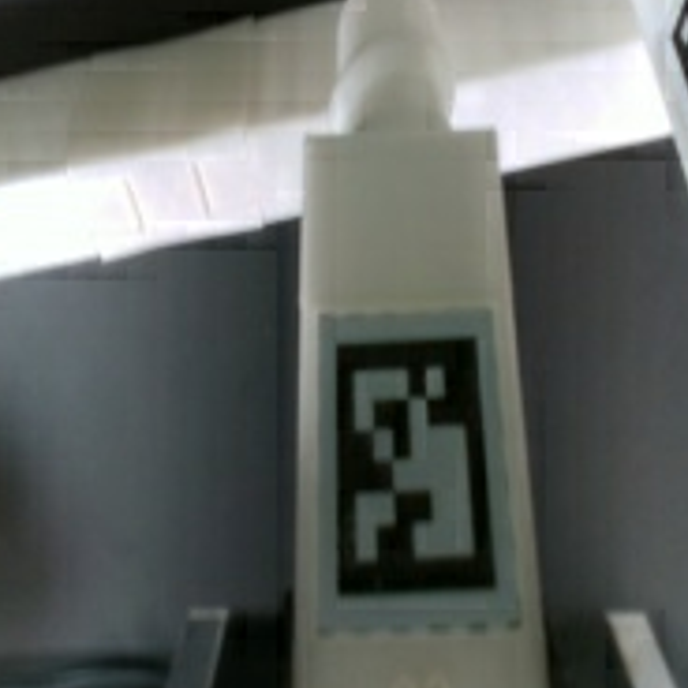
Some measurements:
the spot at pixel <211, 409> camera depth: 10.8 inches
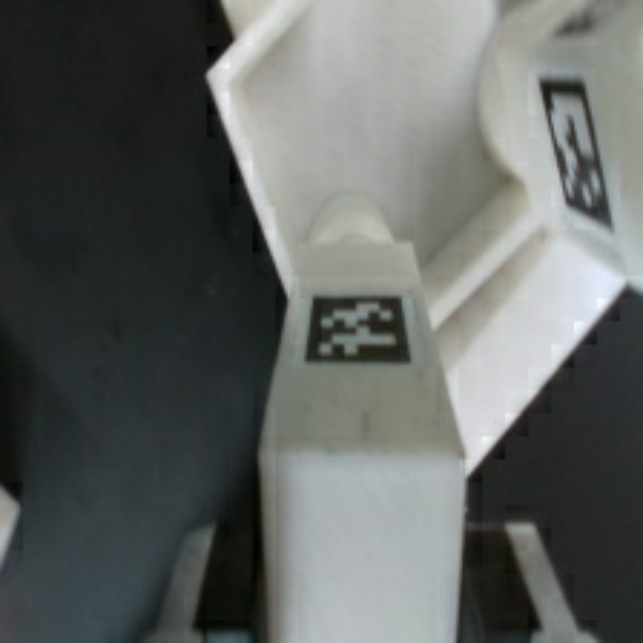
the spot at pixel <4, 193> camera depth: 6.3 inches
